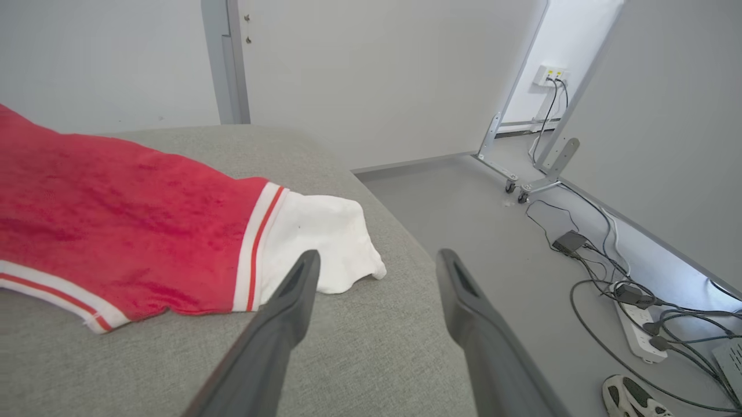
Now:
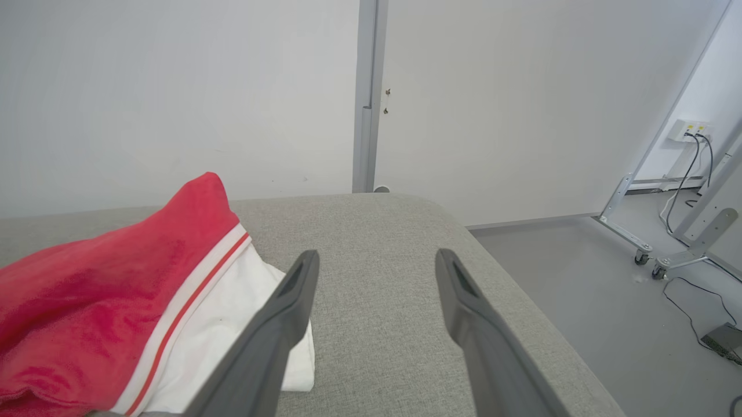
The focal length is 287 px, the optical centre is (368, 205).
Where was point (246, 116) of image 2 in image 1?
[69, 41]
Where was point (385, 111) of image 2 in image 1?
[247, 40]
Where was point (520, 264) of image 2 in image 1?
[410, 200]
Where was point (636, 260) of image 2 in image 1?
[506, 189]
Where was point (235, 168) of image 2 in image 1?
[66, 106]
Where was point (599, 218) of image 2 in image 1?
[477, 155]
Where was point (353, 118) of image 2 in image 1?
[209, 46]
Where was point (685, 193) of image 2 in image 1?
[549, 133]
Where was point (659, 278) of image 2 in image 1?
[523, 201]
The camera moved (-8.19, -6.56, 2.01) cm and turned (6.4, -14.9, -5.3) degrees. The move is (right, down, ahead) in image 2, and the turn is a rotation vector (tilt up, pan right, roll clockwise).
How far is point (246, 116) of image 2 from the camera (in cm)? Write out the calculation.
Same point in image 1: (69, 41)
Lens distortion: too large to triangulate
Depth by eye ≈ 47.5 cm
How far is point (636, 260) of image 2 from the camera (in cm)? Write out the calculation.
Same point in image 1: (506, 189)
Lens distortion: too large to triangulate
Depth by eye ≈ 86.8 cm
